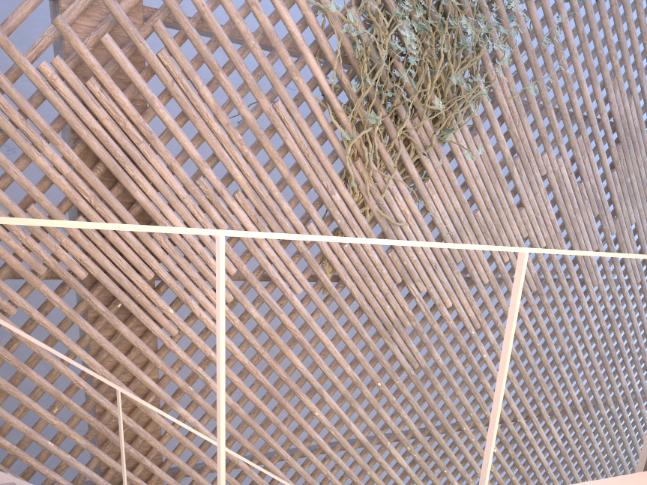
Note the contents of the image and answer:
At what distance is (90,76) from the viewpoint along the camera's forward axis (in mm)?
2228

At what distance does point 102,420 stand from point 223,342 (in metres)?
1.52

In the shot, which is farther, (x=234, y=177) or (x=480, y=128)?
(x=480, y=128)

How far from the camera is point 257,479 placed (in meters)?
2.49

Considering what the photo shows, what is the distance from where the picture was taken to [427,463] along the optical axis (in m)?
3.13

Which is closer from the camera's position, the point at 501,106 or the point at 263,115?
the point at 501,106

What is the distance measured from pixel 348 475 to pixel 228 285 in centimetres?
108

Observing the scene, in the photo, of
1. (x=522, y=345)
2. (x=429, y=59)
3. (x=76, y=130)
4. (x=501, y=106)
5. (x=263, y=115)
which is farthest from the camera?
(x=263, y=115)

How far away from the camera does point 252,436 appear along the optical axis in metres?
2.55

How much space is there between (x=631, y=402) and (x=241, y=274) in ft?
9.70

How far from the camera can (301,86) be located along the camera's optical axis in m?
2.54

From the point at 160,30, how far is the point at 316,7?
62 cm

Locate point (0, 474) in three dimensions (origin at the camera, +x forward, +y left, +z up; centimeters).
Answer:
(193, 108, -73)

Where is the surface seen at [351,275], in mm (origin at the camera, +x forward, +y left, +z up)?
(2715, -119, -134)

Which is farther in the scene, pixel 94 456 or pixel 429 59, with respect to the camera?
pixel 429 59

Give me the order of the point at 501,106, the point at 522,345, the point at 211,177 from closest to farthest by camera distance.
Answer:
1. the point at 211,177
2. the point at 501,106
3. the point at 522,345

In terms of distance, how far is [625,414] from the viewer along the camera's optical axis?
404cm

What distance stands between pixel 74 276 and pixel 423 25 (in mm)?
1631

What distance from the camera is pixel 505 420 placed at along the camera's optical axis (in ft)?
11.0

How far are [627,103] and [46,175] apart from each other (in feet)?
9.30

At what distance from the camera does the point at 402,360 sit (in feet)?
9.51

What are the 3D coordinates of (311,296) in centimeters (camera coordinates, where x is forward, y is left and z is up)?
(261, 5, -21)

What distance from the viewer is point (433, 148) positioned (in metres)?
2.93
